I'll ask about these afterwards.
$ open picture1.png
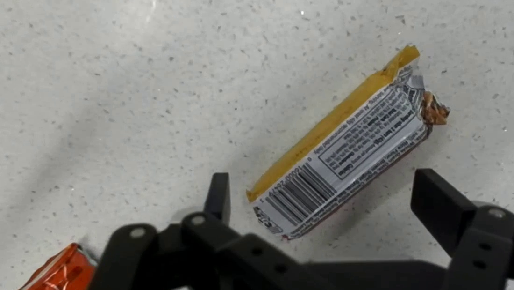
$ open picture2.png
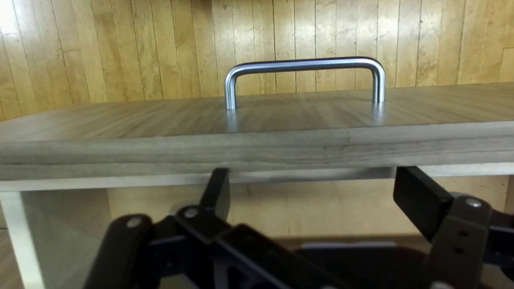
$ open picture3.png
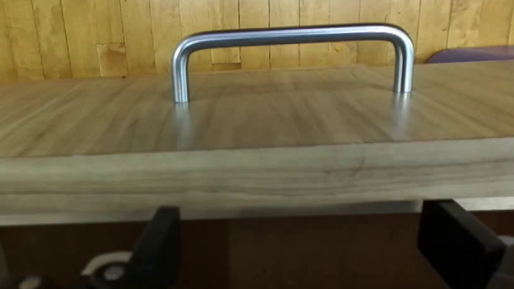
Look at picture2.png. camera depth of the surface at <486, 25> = 87.4 cm
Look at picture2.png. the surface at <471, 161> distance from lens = 14.8 cm
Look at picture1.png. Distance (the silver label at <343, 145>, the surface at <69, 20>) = 16.1 cm
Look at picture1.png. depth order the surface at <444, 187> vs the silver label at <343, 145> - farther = The silver label at <343, 145>
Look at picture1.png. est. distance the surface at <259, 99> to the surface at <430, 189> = 10.2 cm
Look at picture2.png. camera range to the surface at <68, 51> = 93.3 cm
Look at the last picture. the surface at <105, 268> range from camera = 11.1 cm
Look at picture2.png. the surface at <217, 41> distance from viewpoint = 90.9 cm
